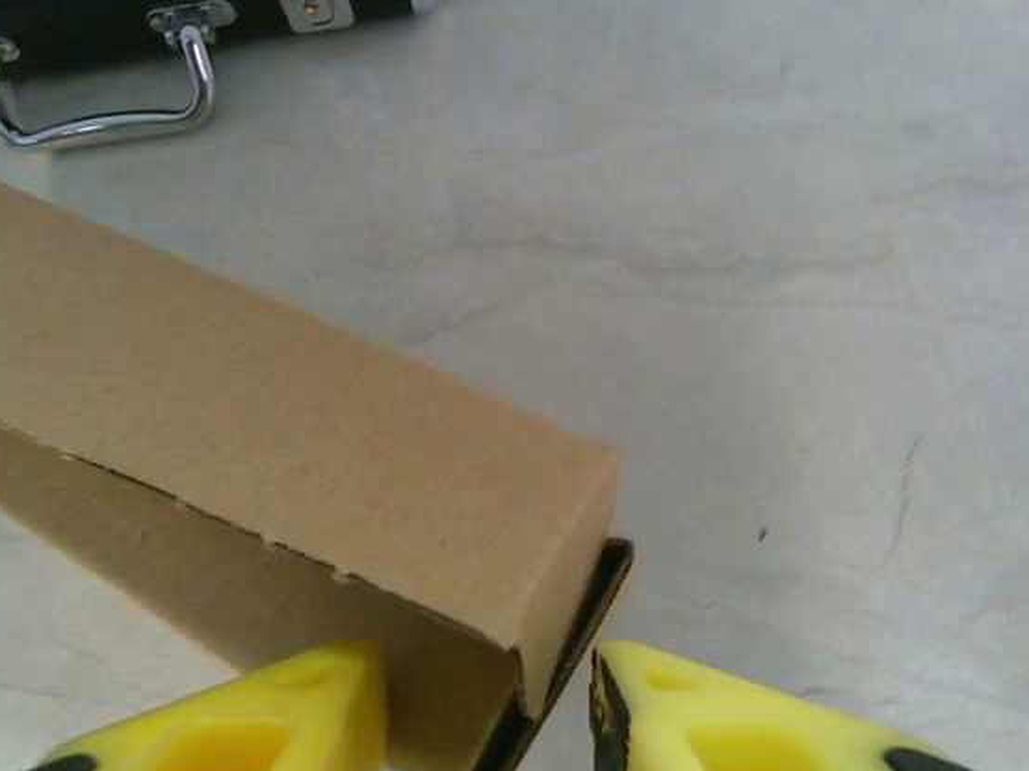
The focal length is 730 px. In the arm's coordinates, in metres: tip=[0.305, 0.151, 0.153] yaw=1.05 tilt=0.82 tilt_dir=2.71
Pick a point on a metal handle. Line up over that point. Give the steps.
Metal handle: pixel (90, 127)
Where the gripper would land: (532, 678)
Gap right in the image ~ -0.177 m
Gap up in the image ~ 0.218 m
Image right, in the arm's axes = (cos(yaw), sin(yaw)) = (cos(1.05), sin(1.05)) = (0.498, 0.867)
Image up, in the arm's axes = (-sin(yaw), cos(yaw)) = (-0.867, 0.498)
Move = gap right * image right + gap up * image up = -0.177 * (0.498, 0.867) + 0.218 * (-0.867, 0.498) = (-0.277, -0.045) m
Goal = tip + move = (0.305, 0.151) + (-0.277, -0.045) = (0.028, 0.106) m
Length of the move = sqrt((-0.277)**2 + (-0.045)**2) = 0.281 m
Lined up to begin with (within 0.02 m)? 0.281 >= 0.02, so no
